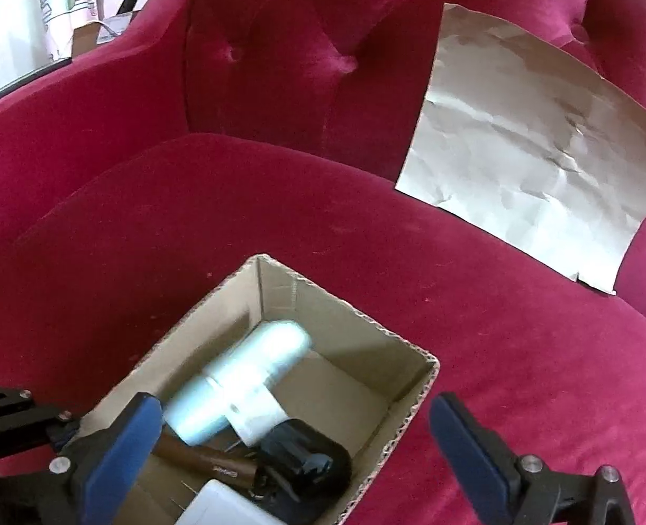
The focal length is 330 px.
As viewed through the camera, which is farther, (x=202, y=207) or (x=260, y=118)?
(x=260, y=118)

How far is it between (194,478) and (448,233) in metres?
0.32

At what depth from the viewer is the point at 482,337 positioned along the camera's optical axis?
241 mm

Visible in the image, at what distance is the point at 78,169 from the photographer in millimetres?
368

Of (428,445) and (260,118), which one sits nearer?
(428,445)

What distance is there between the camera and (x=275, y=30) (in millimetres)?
371

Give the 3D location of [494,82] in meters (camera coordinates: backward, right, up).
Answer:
(-0.269, 0.181, 0.193)

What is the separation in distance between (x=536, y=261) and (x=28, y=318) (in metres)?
0.54

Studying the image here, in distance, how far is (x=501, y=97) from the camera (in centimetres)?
27.7

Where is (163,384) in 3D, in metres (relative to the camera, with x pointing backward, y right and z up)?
(-0.157, -0.089, -0.067)

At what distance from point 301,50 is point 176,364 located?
0.41 m

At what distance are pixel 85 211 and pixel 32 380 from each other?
0.23m

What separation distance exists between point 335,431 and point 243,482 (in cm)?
6.7

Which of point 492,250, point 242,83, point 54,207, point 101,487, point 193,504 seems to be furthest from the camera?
point 242,83

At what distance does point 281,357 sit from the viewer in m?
0.19

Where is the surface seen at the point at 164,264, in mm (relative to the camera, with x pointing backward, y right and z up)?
(-274, -145, 1)

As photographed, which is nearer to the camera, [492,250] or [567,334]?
[567,334]

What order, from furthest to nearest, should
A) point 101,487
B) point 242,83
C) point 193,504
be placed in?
1. point 242,83
2. point 193,504
3. point 101,487

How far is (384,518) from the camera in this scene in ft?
0.49

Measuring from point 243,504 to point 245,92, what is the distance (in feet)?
1.65

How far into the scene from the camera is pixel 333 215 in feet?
1.09

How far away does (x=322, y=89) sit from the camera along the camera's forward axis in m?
0.39

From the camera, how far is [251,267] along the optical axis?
0.19 meters
